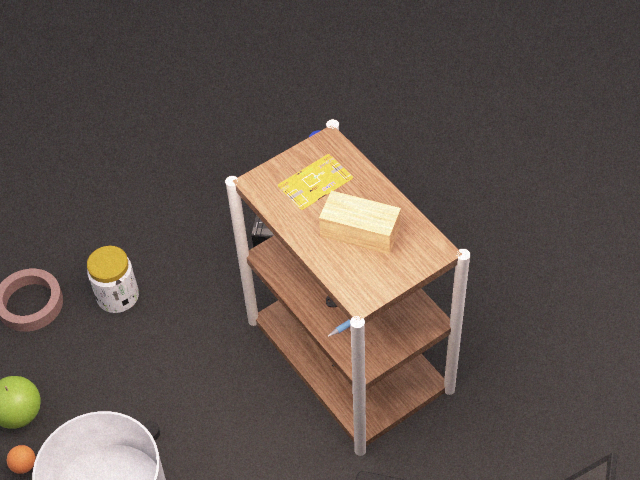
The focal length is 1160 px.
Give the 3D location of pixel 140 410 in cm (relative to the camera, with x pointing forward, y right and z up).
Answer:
(170.7, -26.5, -25.2)

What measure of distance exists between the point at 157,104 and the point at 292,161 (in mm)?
615

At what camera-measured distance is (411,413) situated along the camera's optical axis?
1.68m

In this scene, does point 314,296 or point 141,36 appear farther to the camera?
point 141,36

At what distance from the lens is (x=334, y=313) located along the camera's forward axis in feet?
5.19

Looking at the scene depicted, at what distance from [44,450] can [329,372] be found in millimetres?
424

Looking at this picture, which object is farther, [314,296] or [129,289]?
[129,289]

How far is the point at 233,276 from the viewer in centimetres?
184.5

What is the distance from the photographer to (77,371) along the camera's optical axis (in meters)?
1.75

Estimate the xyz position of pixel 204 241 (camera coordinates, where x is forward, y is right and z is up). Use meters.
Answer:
(1.888, -0.189, -0.002)

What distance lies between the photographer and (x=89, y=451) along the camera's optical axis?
5.464 ft

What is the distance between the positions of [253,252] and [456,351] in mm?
319

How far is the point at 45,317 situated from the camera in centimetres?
178.8

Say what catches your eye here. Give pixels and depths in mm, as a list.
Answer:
- card (315, 181): 1512 mm
- jar (112, 279): 1739 mm

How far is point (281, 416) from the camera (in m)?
1.69

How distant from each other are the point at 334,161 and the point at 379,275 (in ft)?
0.63

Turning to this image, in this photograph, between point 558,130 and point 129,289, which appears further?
point 558,130

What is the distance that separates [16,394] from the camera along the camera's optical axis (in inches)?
65.05
